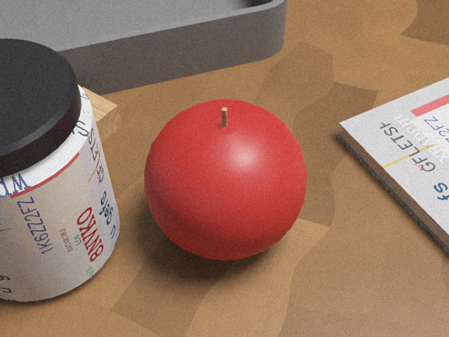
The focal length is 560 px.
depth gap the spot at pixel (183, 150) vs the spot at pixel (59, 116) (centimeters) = 3.3
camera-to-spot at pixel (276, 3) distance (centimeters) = 38.4
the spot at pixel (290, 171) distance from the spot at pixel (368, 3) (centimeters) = 25.8
